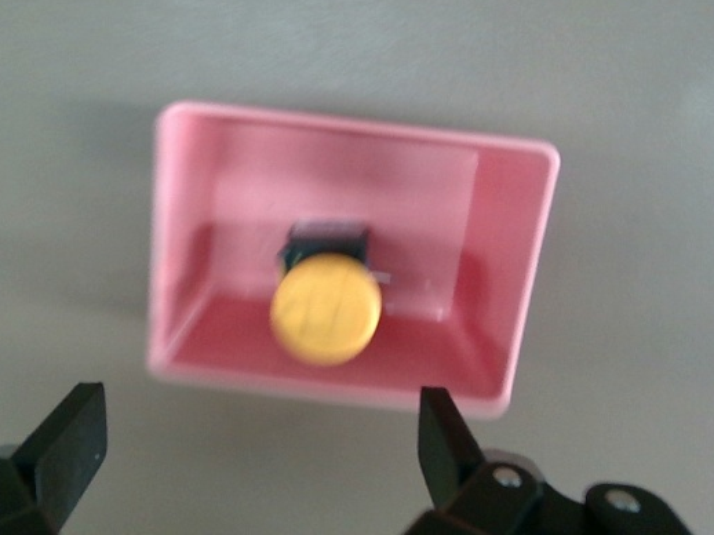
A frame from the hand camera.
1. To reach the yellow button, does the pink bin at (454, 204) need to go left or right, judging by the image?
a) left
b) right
a
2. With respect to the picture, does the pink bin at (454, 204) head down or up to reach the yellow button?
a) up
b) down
b
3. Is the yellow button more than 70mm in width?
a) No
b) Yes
a
